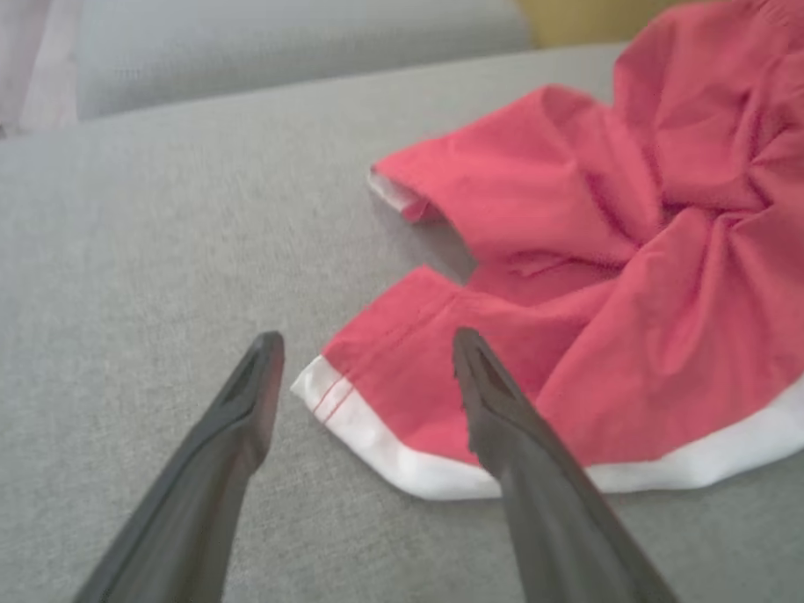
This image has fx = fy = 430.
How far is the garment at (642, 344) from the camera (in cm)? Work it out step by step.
Actual size: about 15.5 cm
Endpoints: (516, 102), (714, 481)
Apparent size = sqrt((714 - 516)^2 + (481 - 102)^2) = 428 px
Depth = focal length * actual size / apparent size = 430 * 15.5 / 428 = 15.6 cm
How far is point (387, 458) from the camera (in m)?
0.136
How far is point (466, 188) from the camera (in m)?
0.164
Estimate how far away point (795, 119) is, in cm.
15.4
